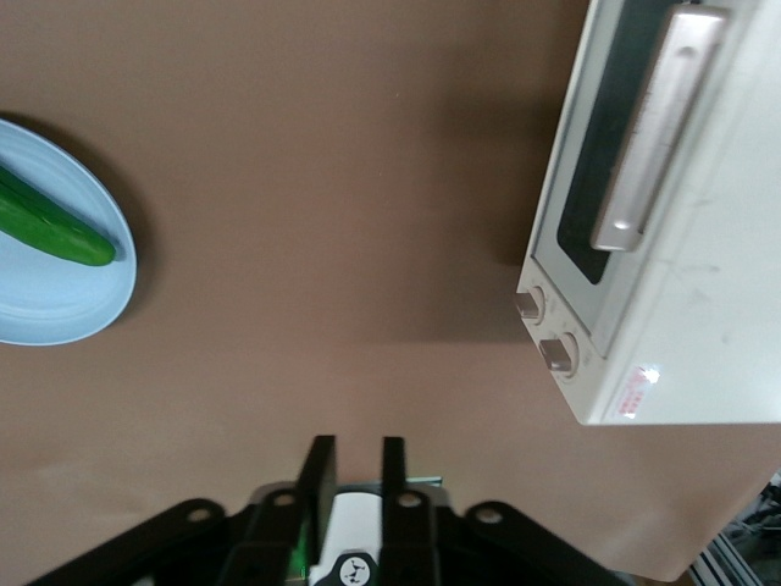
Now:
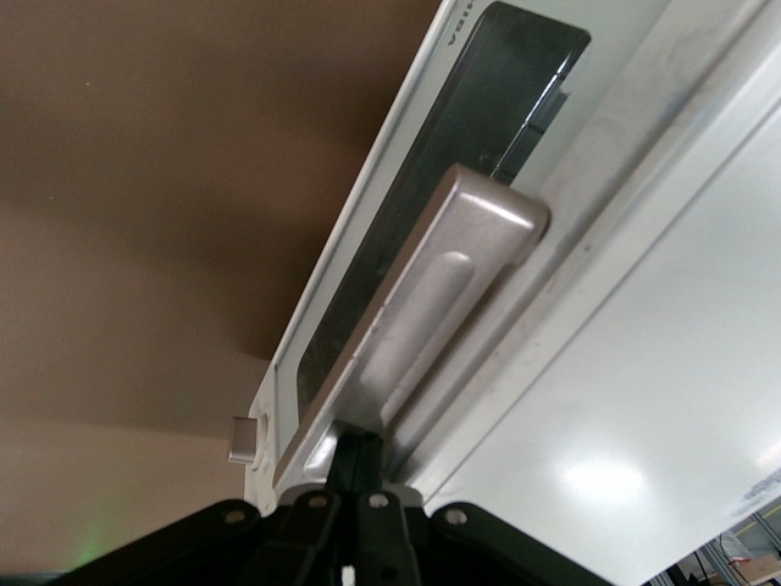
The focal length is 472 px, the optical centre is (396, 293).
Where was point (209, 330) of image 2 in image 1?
[474, 248]
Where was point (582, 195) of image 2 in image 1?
out of view
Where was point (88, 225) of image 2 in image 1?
[399, 186]
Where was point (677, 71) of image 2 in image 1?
out of view
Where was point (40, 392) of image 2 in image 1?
[375, 320]
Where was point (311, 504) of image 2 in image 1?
on the gripper
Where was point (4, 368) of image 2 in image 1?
[356, 304]
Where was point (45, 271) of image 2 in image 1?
[377, 226]
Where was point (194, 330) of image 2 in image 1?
[465, 250]
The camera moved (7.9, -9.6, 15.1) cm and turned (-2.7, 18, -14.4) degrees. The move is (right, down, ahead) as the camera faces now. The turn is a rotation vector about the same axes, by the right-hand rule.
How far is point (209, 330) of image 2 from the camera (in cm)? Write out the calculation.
In image 1: (474, 248)
Lens distortion: small
With the camera's turn undone = (474, 248) rotated by (2.7, -18, 14.4) degrees = (338, 228)
Shift in x = 338 − 209 = 129 px
Pixels from centre = 338 − 396 = -58 px
Depth = (focal length × move right − pixels from centre × move ahead) / shift = (472 × 7.9 − (-58) × 15.1) / 129 = (3728.8 − (-875.8)) / 129 = 4604.6 / 129 = 35.7 cm
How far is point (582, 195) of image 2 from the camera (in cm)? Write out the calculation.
In image 1: out of view, so can't triangulate
Depth by eye ≈ 11.0 cm
